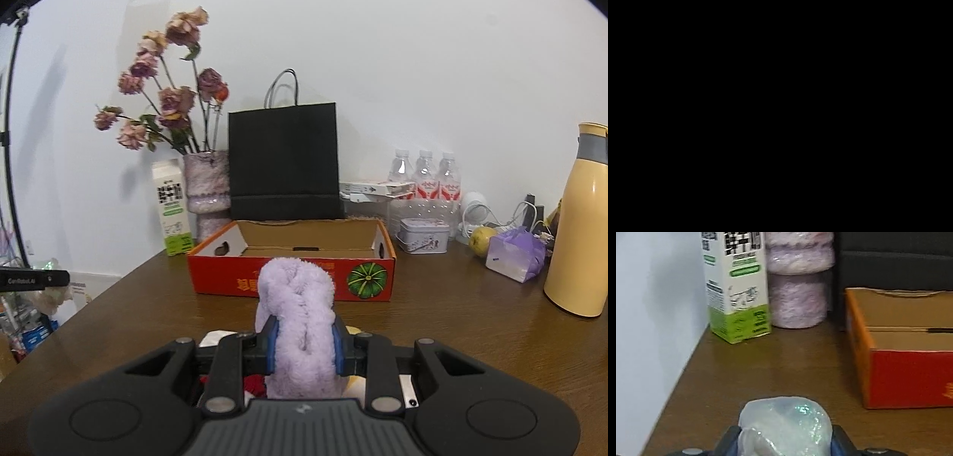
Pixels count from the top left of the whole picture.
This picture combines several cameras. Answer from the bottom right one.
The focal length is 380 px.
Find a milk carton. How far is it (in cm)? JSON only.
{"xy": [737, 268], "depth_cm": 52.5}
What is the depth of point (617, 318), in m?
0.74
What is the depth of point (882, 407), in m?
0.39
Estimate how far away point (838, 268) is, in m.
0.57
